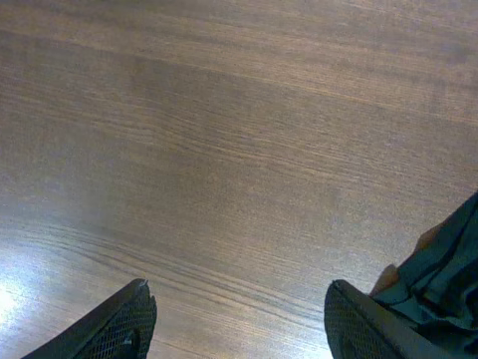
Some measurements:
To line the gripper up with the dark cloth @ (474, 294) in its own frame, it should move 25.1 cm right and 18.3 cm down.
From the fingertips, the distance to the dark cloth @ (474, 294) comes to 36.4 cm.
